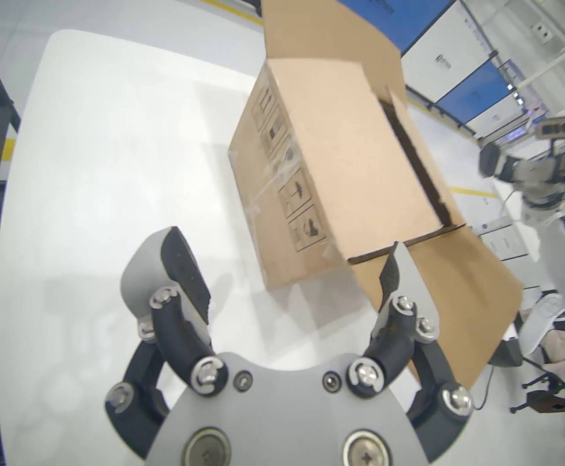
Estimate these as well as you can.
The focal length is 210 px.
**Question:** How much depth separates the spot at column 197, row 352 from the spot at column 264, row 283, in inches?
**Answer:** 8.9

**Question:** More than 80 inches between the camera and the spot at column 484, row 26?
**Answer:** yes

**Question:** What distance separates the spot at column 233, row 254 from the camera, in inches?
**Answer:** 11.6

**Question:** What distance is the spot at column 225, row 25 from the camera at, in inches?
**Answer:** 59.9

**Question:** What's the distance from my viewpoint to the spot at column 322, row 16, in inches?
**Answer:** 10.0

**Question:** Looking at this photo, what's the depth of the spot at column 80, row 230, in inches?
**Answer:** 8.5

